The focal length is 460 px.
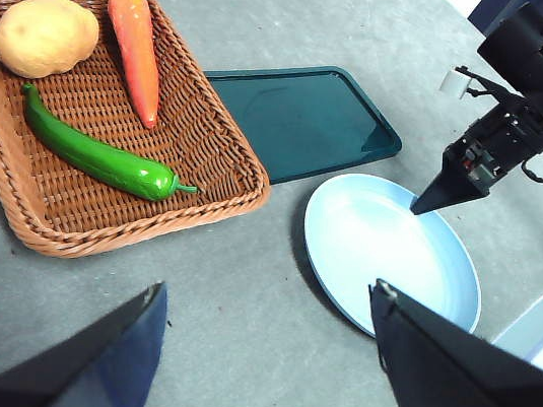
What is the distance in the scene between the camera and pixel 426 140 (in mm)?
653

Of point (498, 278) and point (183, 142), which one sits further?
point (498, 278)

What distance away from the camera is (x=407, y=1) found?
93.5 cm

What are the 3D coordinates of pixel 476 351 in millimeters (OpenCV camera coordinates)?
(39, 28, 89)

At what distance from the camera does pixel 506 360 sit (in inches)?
3.36

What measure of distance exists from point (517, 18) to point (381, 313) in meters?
0.368

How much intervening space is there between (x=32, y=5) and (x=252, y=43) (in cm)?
29.4

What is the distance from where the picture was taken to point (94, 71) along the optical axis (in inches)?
17.84

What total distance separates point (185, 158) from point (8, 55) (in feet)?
0.540

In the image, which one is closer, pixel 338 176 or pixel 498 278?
pixel 338 176

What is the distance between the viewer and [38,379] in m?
0.080

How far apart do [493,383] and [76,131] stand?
0.358 m

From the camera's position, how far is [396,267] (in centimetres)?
47.8

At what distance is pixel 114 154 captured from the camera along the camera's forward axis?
1.189ft

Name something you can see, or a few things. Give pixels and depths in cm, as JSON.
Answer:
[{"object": "dark green tray", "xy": [303, 120], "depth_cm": 56.1}, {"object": "potato", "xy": [45, 36], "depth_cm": 38.4}, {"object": "glossy dark-green pepper", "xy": [99, 157], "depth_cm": 36.0}, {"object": "wicker basket", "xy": [141, 230], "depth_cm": 31.2}, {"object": "blue plate", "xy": [384, 264], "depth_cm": 47.3}, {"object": "carrot", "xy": [136, 44], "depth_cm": 43.3}]

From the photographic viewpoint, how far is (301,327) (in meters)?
0.390

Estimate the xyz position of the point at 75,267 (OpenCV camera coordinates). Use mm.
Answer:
(-145, 47, 342)

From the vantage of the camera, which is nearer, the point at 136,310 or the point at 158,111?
the point at 136,310
